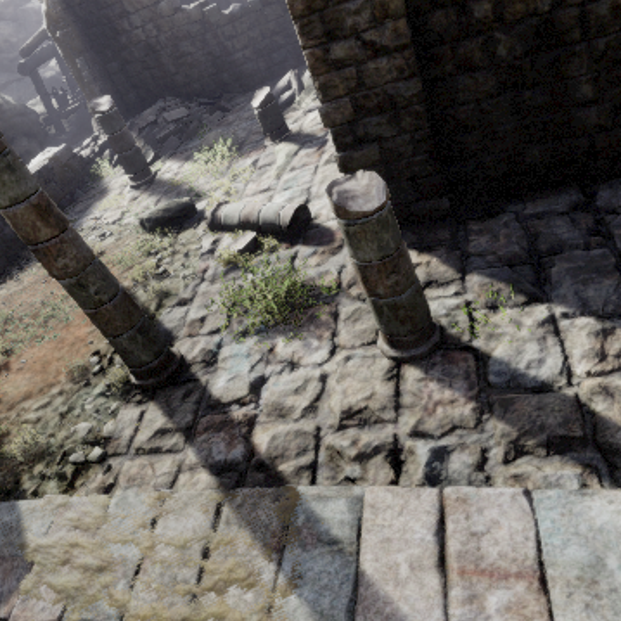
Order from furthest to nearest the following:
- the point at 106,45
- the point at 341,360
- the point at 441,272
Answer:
the point at 106,45 > the point at 441,272 > the point at 341,360

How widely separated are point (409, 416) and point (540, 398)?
4.10 ft

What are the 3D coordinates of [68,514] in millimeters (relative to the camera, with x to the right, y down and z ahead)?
(-2549, 2122, 5792)

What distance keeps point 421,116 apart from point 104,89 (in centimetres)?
1320

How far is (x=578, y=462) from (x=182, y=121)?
13.8 meters

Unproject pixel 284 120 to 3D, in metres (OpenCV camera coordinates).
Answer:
(-0.62, -4.42, 12.54)

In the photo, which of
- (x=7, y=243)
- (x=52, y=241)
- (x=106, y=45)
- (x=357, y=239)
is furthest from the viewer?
(x=106, y=45)

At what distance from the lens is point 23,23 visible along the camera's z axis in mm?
34476

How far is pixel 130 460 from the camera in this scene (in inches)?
260

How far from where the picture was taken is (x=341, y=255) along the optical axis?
8.32 metres

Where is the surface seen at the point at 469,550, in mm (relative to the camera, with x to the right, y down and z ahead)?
(1171, 1775, 4307)

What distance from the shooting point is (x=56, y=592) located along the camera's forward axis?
5203 mm

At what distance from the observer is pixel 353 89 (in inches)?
273

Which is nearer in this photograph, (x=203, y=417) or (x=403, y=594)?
(x=403, y=594)

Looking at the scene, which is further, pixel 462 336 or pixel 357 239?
pixel 462 336

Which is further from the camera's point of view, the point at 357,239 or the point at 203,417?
the point at 203,417

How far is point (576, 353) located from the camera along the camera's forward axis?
5704 millimetres

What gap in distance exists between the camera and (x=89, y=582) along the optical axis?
516 cm

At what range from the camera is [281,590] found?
4.48m

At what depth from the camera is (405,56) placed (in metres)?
6.57

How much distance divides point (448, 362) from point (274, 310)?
8.91 ft

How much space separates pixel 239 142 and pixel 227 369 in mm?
8146

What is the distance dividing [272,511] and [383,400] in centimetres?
169
